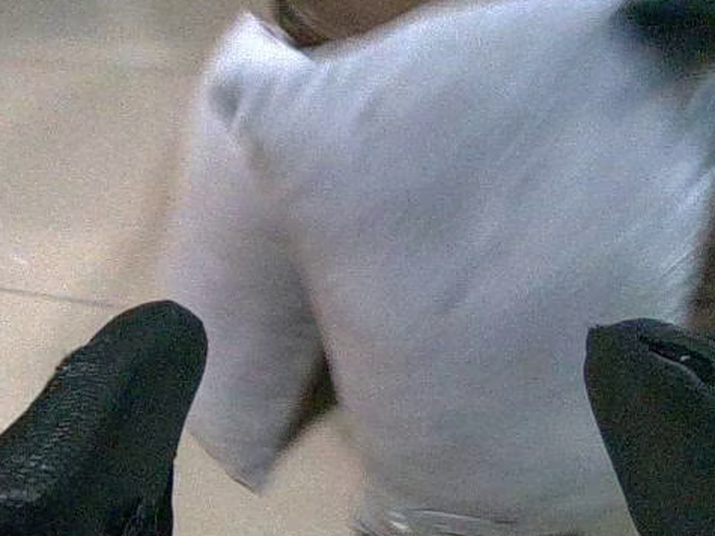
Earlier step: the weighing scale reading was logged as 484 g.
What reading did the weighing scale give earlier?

The scale reading was 484 g.

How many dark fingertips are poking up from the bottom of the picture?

Two fingertips

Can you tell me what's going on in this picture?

Two black gripper fingers reach in from the bottom corners in front of a blurry pale grey-white item that looks like fabric, with a beige tiled surface behind it.

Distance of the spot located at (486, 229) from the lens in cm?

33.8

